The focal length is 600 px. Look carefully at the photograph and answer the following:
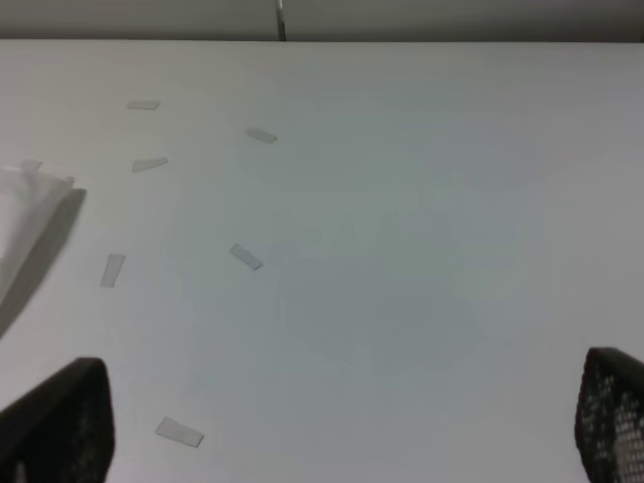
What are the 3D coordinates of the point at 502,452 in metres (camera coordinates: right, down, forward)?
(0.101, 0.115, 0.339)

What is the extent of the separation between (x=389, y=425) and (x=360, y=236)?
15.5cm

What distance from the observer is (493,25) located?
2.174 ft

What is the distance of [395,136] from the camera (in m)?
0.549

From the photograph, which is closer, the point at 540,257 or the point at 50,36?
the point at 540,257

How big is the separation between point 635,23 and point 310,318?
511 mm

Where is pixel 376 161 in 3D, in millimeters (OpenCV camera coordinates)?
(50, -73, 526)

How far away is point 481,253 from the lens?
1.461ft

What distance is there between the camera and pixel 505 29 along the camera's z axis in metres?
0.666

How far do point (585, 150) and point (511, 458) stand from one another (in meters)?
0.298

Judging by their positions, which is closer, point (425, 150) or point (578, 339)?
point (578, 339)

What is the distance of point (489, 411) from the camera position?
0.357 m

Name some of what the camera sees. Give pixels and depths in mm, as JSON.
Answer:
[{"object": "shirt", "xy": [21, 216], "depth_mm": 483}]

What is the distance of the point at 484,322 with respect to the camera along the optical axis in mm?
401

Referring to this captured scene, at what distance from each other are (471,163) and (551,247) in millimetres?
109

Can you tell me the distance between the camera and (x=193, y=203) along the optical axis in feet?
1.625

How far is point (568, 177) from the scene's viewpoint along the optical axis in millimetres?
499

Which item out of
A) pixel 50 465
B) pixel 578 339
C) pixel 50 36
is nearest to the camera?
pixel 50 465
